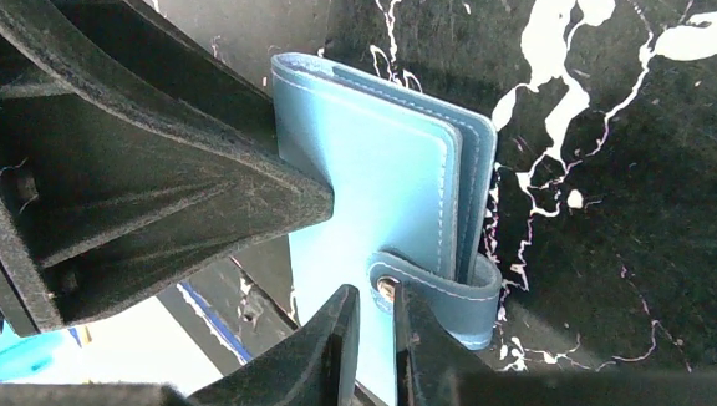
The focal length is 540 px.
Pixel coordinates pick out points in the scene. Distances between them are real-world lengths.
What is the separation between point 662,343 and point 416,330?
64mm

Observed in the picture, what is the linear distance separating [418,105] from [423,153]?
0.046 feet

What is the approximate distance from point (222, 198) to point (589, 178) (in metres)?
0.09

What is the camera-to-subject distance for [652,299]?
11.8cm

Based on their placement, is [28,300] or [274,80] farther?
[274,80]

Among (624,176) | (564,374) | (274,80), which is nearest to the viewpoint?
(564,374)

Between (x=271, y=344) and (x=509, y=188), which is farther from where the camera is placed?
(x=271, y=344)

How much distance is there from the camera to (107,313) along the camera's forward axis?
0.14m

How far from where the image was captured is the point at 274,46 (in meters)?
0.19

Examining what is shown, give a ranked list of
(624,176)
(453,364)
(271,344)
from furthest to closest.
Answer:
(271,344) → (624,176) → (453,364)

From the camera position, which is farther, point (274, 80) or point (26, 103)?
point (274, 80)

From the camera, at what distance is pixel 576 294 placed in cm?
13.3

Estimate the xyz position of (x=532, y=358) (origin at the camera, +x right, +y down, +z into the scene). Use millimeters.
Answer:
(51, 46, 153)

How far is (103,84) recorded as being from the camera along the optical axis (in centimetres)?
11.0

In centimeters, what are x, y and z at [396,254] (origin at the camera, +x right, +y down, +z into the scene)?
(1.1, 1.5, 15.5)

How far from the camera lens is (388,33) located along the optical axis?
14.7 cm

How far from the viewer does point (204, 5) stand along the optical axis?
0.21 m

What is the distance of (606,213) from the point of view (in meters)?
0.12

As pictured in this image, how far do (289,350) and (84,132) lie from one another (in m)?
0.07

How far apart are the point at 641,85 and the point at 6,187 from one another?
12.8cm

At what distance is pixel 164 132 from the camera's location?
124 mm

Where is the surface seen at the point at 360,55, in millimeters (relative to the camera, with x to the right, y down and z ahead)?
(1, -42, 158)

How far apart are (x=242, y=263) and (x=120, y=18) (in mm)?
154
